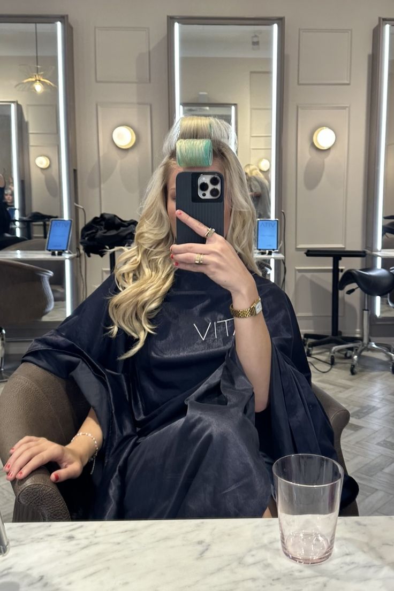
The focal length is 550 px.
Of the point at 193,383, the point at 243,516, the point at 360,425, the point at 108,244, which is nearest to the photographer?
the point at 243,516

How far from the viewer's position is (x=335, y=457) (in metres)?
1.23

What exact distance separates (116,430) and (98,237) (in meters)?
2.68

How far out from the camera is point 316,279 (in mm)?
4469

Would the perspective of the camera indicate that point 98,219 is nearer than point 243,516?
No

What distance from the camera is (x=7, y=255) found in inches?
157

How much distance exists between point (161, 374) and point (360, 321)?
3.54 meters

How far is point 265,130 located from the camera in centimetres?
422

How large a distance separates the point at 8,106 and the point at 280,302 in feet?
11.1

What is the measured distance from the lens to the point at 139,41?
4.14 metres

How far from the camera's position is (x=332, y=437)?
124 centimetres

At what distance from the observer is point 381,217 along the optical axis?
4285 mm

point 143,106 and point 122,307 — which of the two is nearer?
point 122,307

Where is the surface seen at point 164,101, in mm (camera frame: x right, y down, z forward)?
(-252, -1482, 4219)

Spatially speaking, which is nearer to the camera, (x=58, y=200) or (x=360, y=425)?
(x=360, y=425)

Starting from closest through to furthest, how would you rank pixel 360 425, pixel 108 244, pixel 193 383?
pixel 193 383 → pixel 360 425 → pixel 108 244

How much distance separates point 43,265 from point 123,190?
85 cm

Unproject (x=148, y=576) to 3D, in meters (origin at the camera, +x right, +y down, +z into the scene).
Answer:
(-0.05, 0.31, 0.60)

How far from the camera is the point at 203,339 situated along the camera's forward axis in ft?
4.30

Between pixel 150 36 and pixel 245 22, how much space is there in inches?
28.3

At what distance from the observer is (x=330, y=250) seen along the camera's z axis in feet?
13.6

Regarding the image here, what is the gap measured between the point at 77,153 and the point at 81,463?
3.47 m

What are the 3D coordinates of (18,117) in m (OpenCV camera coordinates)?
(-1.30, -1.30, 4.03)
